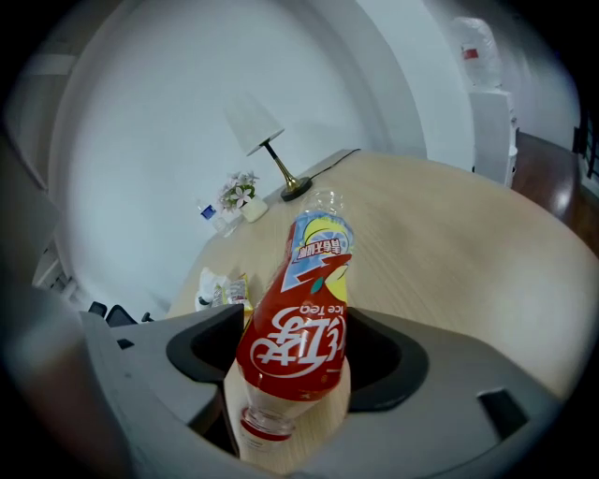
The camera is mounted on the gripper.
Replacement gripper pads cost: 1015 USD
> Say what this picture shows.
A gripper holds an upside-down bottle with a red label above a light wooden table, with a lamp, a small flower pot and a few other items near a white wall.
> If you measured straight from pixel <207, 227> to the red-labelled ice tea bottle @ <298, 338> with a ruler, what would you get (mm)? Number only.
932
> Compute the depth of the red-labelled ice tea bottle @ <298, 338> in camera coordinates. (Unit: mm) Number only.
58
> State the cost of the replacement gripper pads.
The replacement gripper pads cost 1015 USD.
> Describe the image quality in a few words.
Wide-angle distortion, slightly soft, dark corners
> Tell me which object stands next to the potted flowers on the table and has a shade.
A lamp with a white shade stands next to the potted flowers.
